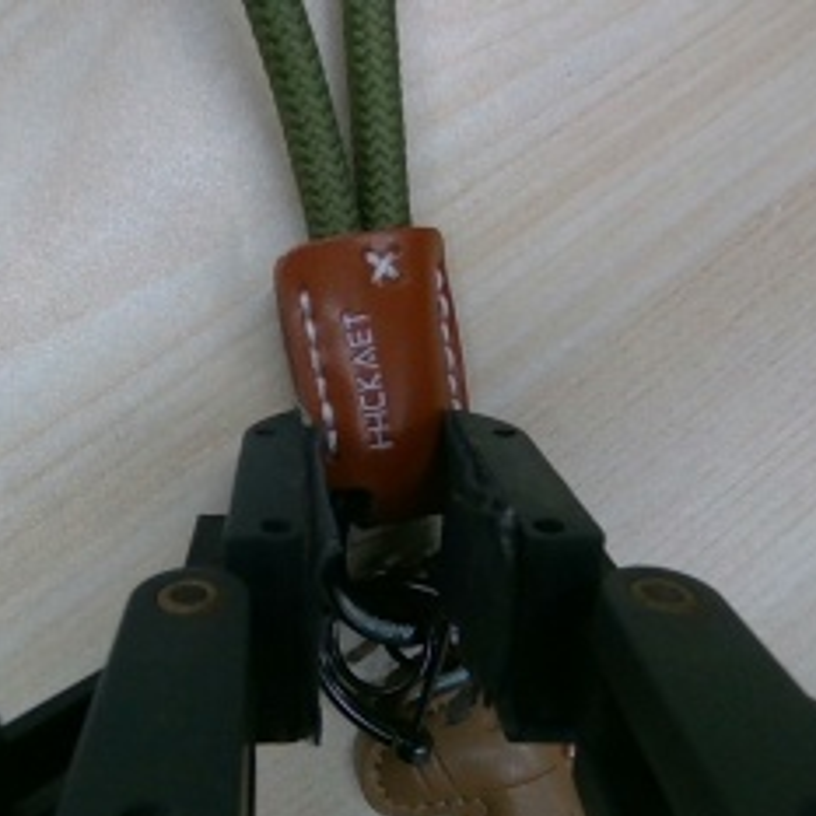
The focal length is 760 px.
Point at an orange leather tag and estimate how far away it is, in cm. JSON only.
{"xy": [362, 285], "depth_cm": 8.5}
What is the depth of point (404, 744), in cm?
8.8
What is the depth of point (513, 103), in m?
0.111
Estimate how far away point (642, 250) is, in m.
0.115
